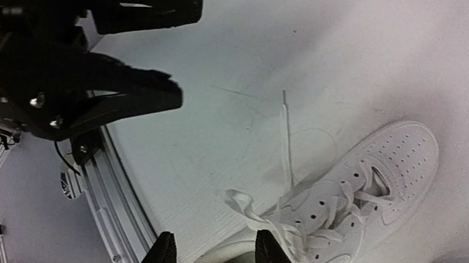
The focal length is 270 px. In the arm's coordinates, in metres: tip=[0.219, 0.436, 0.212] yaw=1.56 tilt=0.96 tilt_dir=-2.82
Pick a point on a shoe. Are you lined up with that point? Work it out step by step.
Shoe: pixel (325, 224)
Spot straight below the gripper: (278, 228)
Gap right in the picture ~ 0.034 m
Gap up in the picture ~ -0.001 m
Picture right, in the arm's axes = (cos(yaw), sin(yaw)) = (cos(1.56), sin(1.56)) = (0.011, 1.000)
Picture up, in the arm's axes = (-sin(yaw), cos(yaw)) = (-1.000, 0.011)
Move = gap right * picture right + gap up * picture up = 0.034 * (0.011, 1.000) + (-0.001) * (-1.000, 0.011) = (0.001, 0.034) m
Goal = tip + move = (0.219, 0.436) + (0.001, 0.034) = (0.220, 0.470) m
Distance to move = sqrt(0.001**2 + 0.034**2) = 0.034 m
Lined up (within 0.02 m)? 0.034 >= 0.02, so no
